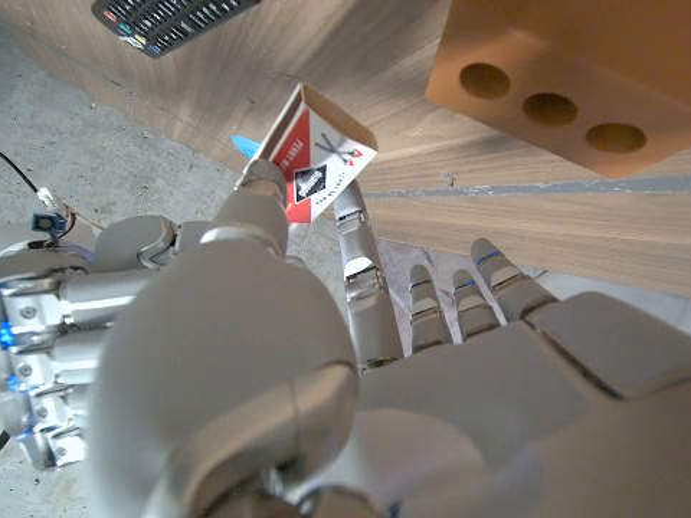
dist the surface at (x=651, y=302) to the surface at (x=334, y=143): 46.4 centimeters
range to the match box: 12.4 centimeters
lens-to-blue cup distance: blue cup not visible
